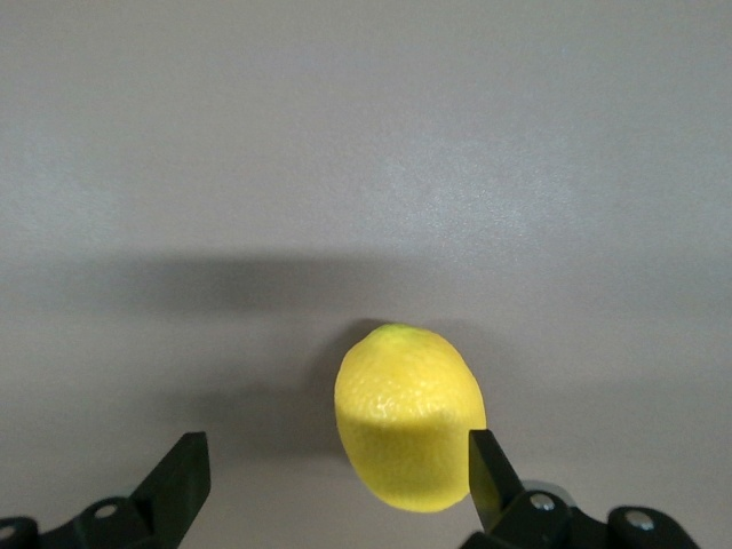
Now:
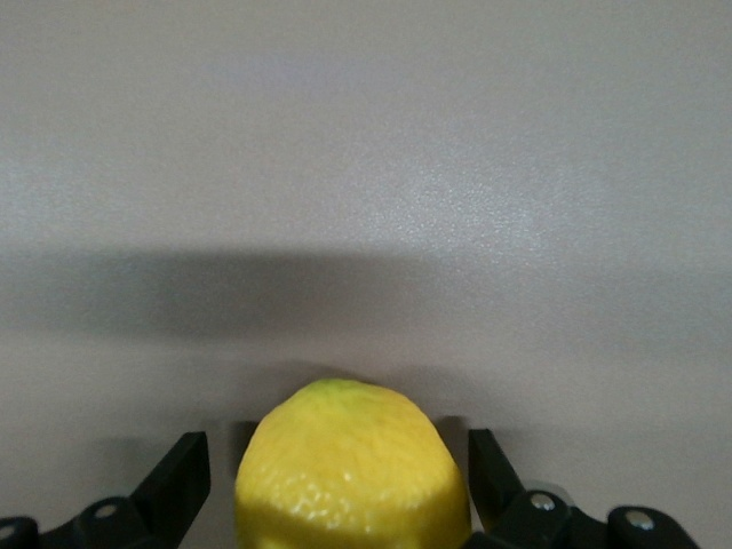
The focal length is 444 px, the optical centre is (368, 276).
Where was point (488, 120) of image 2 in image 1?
[487, 146]
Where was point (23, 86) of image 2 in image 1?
[165, 138]
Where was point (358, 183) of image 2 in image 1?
[398, 194]
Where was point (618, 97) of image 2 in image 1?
[577, 125]
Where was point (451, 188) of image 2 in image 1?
[462, 194]
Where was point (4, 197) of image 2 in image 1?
[154, 215]
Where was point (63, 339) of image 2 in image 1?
[198, 311]
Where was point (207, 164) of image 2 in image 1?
[293, 185]
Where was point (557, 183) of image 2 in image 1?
[536, 187]
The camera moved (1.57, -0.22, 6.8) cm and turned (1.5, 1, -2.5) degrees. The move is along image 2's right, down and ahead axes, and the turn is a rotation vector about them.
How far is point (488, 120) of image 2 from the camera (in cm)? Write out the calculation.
In image 1: (487, 146)
Lens distortion: small
Without the rotation = (487, 146) rotated by (-1.5, -1, 2.5) degrees = (483, 164)
Parallax in y = 164 - 120 = 44 px
Pixels from centre = 164 - 276 = -112 px
Depth = (focal length * move down - pixels from centre * move ahead) / parallax = (444 * (-0.22) - (-112) * 6.8) / 44 = (-97.68 - (-761.6)) / 44 = 663.92 / 44 = 15.1 cm
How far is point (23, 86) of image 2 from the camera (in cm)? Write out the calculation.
In image 1: (165, 138)
Lens distortion: small
Without the rotation = (165, 138) rotated by (-1.5, -1, 2.5) degrees = (163, 141)
Parallax in x = 163 - 23 = 140 px
Pixels from centre = 163 - 368 = -205 px
Depth = (focal length * move right - pixels from centre * move ahead) / parallax = (444 * 1.57 - (-205) * 6.8) / 140 = (697.08 - (-1394)) / 140 = 2091.08 / 140 = 14.9 cm
